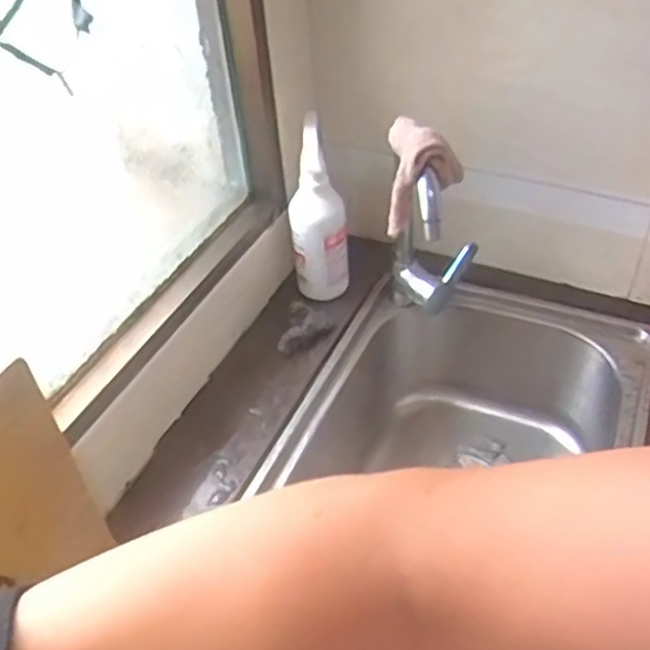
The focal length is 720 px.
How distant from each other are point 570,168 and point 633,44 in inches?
6.29

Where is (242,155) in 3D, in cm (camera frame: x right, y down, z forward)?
(-9.8, -20.3, 87.6)

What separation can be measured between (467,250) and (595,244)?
170 millimetres

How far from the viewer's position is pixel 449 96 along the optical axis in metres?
0.879

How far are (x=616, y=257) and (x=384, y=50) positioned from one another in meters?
0.403

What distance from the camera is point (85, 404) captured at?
2.337 ft

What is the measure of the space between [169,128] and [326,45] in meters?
0.236

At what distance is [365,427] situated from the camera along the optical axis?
1.100 meters

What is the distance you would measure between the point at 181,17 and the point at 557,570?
81.6cm

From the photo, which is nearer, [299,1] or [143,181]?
[299,1]

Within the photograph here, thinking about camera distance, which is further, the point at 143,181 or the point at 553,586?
the point at 143,181

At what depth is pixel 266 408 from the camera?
854mm

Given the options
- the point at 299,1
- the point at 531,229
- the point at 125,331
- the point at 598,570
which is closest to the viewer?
the point at 598,570

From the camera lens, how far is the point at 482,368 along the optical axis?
1.037m

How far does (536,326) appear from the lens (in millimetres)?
963

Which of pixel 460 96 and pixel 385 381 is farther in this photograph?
pixel 385 381

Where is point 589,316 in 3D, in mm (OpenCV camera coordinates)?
(357, -11, 958)

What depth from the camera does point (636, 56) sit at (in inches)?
30.81

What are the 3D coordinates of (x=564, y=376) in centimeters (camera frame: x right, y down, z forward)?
(33.3, 7.1, 99.1)

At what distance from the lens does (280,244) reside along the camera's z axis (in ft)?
3.151

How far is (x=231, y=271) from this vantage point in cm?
95.0

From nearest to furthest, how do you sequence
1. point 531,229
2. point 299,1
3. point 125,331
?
point 125,331
point 299,1
point 531,229

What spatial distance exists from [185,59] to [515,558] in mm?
827
